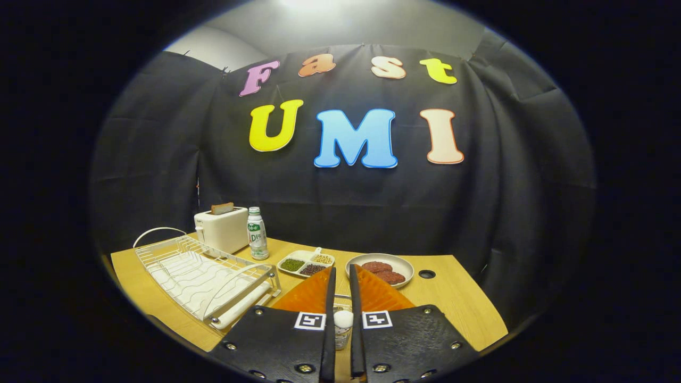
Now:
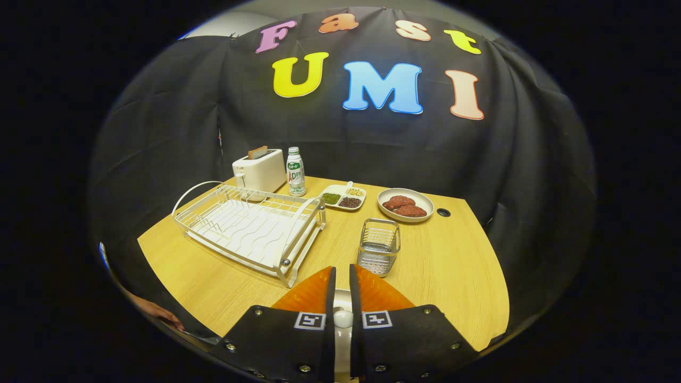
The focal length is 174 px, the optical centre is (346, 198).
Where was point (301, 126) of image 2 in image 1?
[273, 184]
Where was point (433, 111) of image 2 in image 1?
[409, 161]
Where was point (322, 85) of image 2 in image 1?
[294, 139]
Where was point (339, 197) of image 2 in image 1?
[303, 263]
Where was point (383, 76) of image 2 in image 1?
[355, 126]
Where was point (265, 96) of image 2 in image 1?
[241, 147]
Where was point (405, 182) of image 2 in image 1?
[381, 245]
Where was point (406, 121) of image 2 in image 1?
[380, 176]
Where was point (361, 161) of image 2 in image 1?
[332, 224]
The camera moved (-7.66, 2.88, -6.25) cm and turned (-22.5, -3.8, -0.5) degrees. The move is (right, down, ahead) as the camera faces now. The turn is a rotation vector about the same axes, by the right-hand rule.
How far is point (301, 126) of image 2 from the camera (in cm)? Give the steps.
Same point in image 1: (273, 184)
Lens distortion: too large to triangulate
Depth by eye ~ 73.0 cm
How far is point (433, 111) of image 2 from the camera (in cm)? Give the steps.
Same point in image 1: (409, 161)
Lens distortion: too large to triangulate
Depth by eye ~ 58.6 cm
